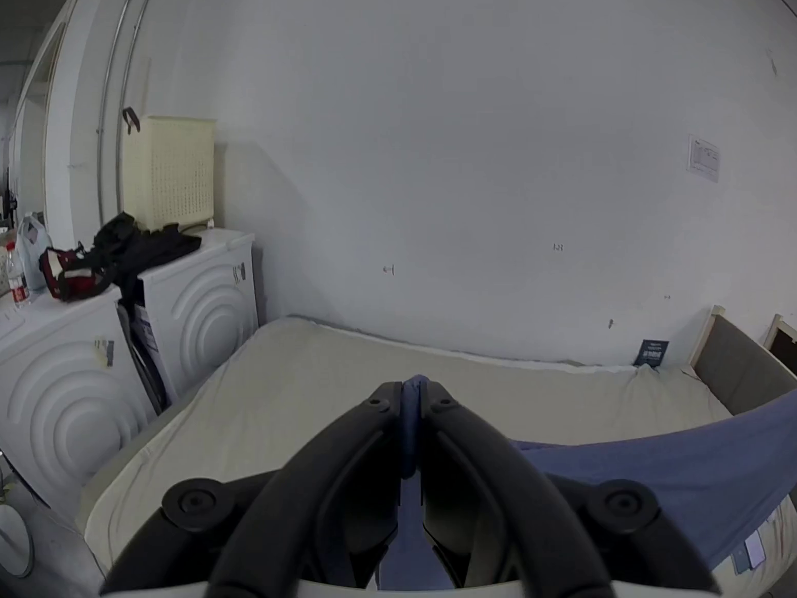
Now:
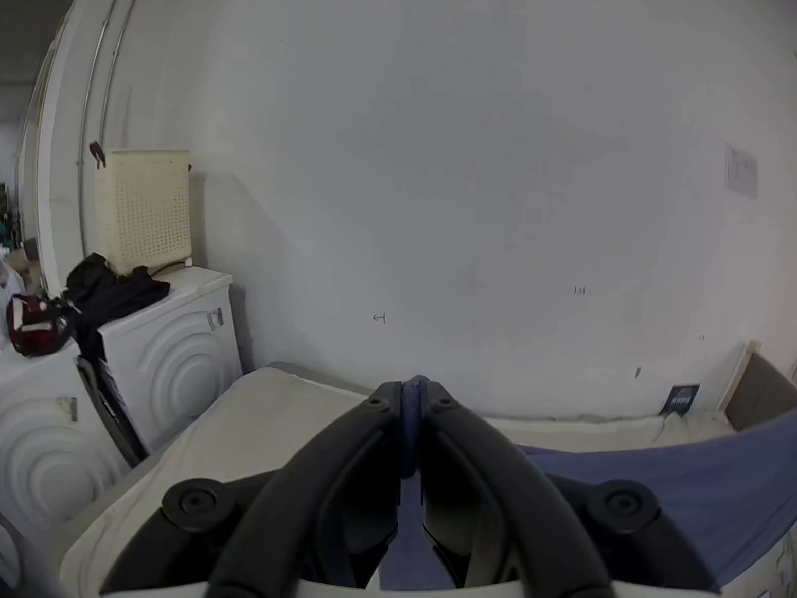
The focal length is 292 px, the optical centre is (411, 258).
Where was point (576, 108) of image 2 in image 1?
[558, 100]
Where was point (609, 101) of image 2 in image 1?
[586, 95]
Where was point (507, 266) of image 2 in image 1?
[498, 225]
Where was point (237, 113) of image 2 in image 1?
[261, 89]
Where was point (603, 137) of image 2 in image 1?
[580, 123]
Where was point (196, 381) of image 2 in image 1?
[220, 330]
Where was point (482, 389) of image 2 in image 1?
[476, 334]
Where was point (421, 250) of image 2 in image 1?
[427, 210]
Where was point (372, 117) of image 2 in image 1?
[389, 98]
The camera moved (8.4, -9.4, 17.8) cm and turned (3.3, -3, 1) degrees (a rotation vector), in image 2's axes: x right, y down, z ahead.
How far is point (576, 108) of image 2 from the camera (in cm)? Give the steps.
In image 1: (558, 100)
Lens distortion: too large to triangulate
Estimated depth ≈ 70.8 cm
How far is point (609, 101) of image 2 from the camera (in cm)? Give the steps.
In image 1: (586, 95)
Lens distortion: too large to triangulate
Estimated depth ≈ 67.2 cm
